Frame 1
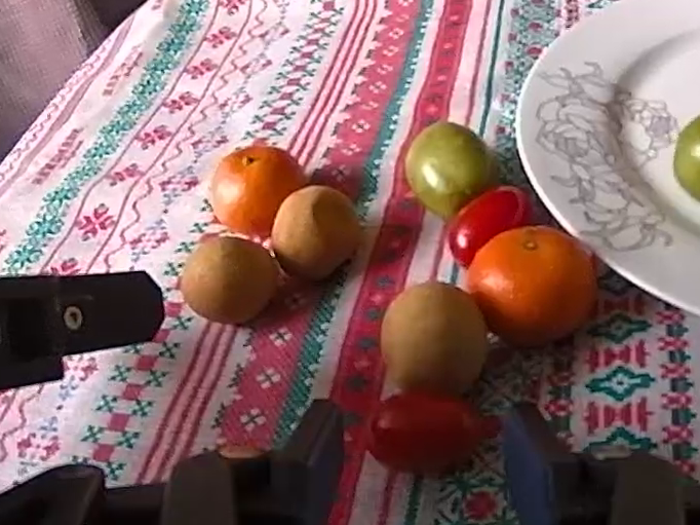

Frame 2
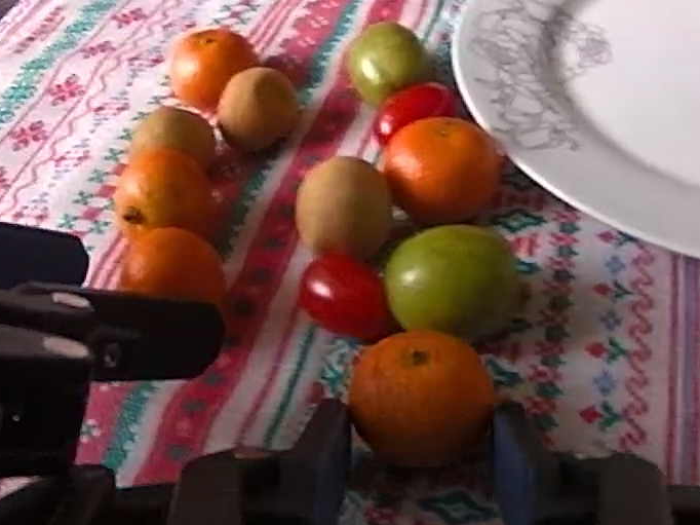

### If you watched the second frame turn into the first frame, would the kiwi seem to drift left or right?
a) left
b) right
a)

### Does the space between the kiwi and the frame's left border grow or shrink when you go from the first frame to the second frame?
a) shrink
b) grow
b)

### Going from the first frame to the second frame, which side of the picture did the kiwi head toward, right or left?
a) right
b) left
a)

